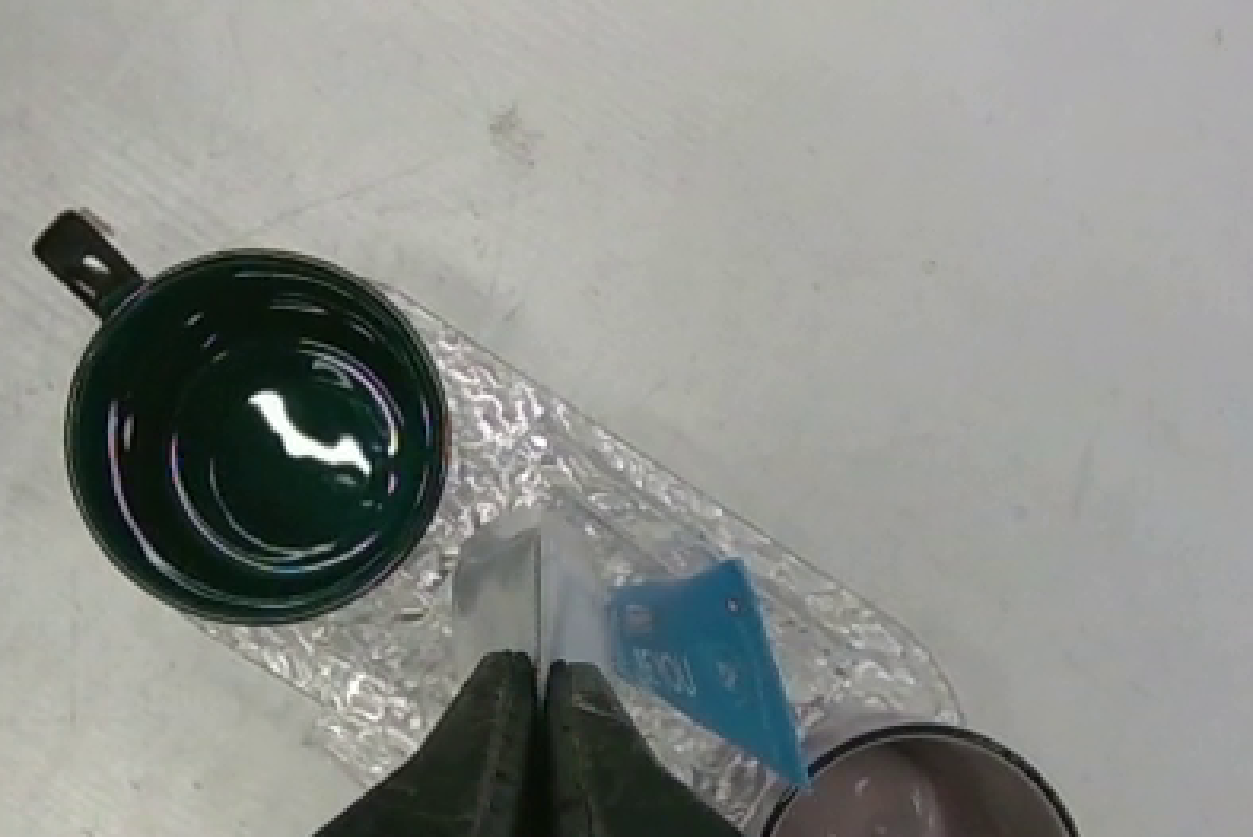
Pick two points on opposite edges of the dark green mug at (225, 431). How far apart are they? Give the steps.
True size: about 8.9 cm
Edge pixels: (67, 400), (447, 475)
Apparent size = sqrt((447 - 67)^2 + (475 - 400)^2) = 387 px
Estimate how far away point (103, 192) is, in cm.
37.6
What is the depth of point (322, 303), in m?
0.313
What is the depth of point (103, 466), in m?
0.299
